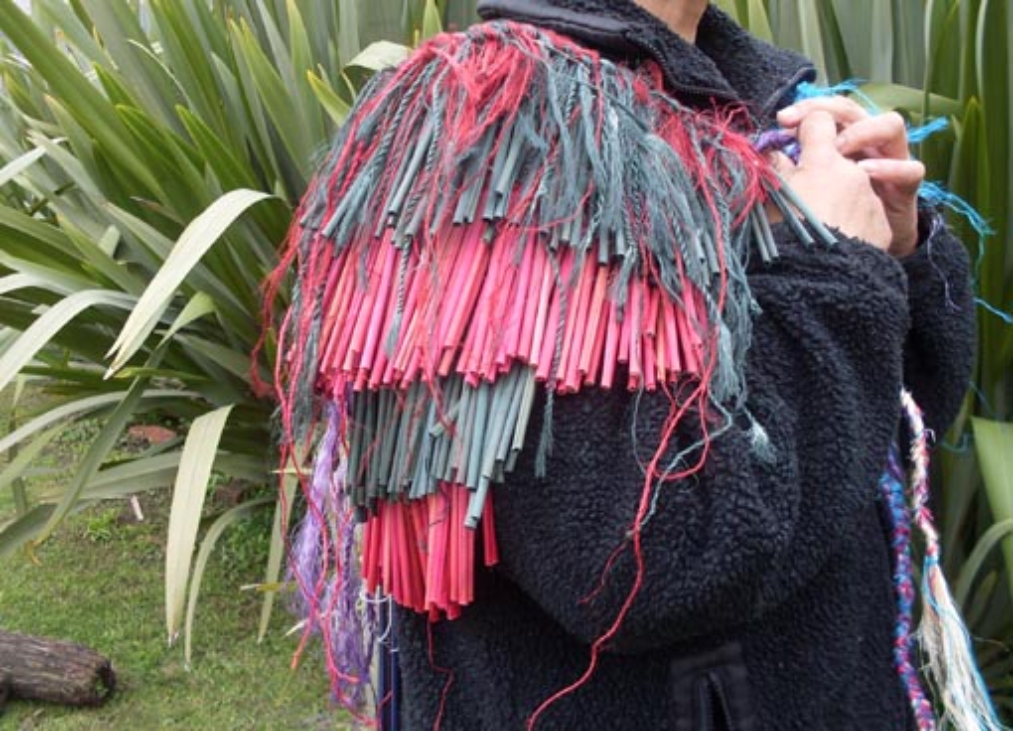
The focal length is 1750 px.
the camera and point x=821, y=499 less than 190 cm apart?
yes

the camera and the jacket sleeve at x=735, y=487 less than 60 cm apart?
no

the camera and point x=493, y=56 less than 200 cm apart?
yes

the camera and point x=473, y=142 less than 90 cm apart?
no

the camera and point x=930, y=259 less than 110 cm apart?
no

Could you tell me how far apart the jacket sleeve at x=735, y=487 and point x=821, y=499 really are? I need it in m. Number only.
0.086

